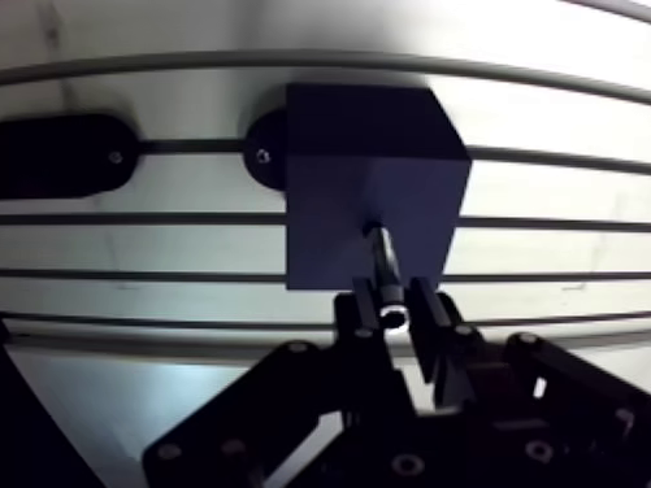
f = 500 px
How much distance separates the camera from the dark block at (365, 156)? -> 190 millimeters
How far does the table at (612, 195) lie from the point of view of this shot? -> 294 millimeters
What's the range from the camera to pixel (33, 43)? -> 209 millimeters
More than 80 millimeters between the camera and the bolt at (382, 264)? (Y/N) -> Y
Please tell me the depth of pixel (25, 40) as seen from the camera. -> 207 millimeters
